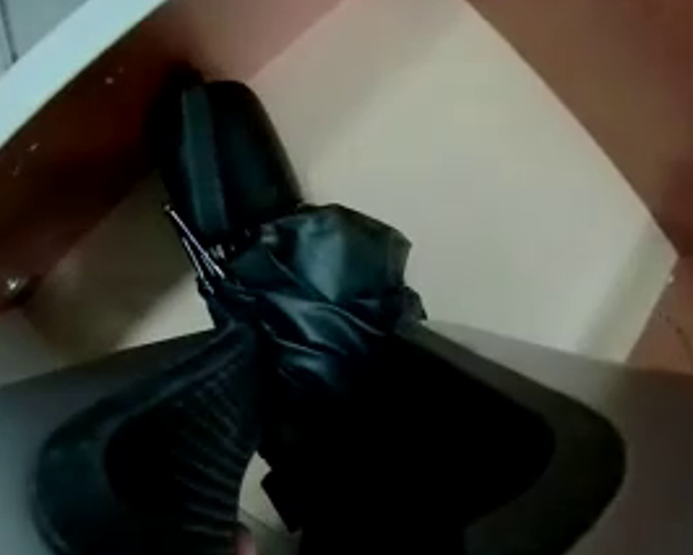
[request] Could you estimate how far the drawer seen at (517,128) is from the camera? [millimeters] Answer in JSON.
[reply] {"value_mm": 191}
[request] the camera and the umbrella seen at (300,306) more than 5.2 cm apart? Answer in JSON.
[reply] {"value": true}
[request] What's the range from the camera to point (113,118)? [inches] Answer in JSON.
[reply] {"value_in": 3.6}
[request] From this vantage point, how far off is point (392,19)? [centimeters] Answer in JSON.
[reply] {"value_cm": 16.7}
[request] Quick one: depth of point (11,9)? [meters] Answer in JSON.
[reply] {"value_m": 0.362}
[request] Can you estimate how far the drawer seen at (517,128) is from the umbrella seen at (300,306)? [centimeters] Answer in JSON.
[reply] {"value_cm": 15.9}
